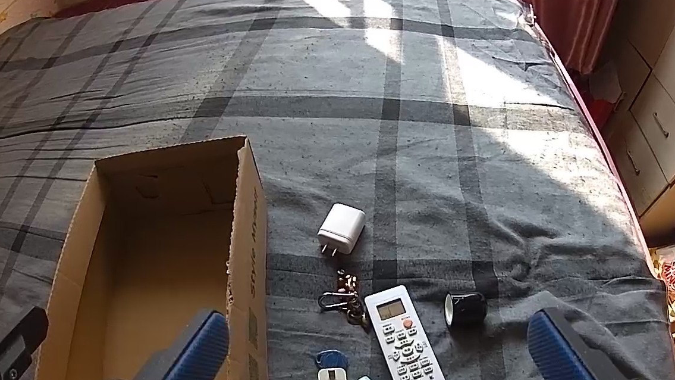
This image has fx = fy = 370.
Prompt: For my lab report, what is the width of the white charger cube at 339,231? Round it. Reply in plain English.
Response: The true width of the white charger cube at 339,231 is 4 cm.

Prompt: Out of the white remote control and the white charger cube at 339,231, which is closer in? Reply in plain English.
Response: Comparing the white remote control with the white charger cube at 339,231, the nearer to the camera is the white remote control.

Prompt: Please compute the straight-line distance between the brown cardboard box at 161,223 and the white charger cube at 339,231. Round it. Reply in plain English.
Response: The real-world distance between the brown cardboard box at 161,223 and the white charger cube at 339,231 is approximately 25 cm.

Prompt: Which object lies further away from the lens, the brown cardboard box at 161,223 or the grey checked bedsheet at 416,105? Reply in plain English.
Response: For the brown cardboard box at 161,223 versus the grey checked bedsheet, the deeper object is the grey checked bedsheet.

